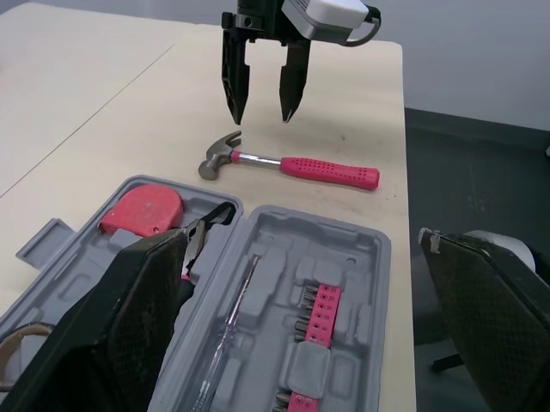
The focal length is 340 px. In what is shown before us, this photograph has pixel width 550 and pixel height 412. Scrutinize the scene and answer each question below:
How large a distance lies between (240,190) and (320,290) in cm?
13.8

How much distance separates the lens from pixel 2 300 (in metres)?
0.24

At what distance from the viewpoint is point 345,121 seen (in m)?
0.43

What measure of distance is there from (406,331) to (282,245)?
4.39 inches

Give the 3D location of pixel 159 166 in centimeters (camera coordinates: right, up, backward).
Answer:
(-12.5, 4.4, -35.5)

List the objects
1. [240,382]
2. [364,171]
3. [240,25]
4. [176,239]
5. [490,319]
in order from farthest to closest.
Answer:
[364,171], [240,25], [240,382], [176,239], [490,319]

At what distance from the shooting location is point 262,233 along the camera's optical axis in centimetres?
28.6

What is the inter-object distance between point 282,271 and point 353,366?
81 millimetres

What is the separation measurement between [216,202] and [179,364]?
0.458ft

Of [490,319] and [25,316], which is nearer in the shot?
[490,319]

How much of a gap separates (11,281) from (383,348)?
27.7cm

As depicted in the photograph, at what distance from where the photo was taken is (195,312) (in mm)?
229

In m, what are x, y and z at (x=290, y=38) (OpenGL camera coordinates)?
(0.010, 0.138, -0.274)

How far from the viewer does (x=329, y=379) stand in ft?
0.68

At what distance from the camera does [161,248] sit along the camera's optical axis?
0.257 feet

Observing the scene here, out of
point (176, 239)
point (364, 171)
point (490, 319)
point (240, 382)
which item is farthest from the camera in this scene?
point (364, 171)

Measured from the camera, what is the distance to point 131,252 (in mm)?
74

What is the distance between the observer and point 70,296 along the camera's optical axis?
240 mm

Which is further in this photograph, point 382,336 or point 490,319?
point 382,336

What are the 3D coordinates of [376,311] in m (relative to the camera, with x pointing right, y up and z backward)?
(0.068, -0.071, -0.232)

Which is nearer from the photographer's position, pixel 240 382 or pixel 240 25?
pixel 240 382

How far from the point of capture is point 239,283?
24.8cm

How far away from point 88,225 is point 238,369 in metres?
0.17
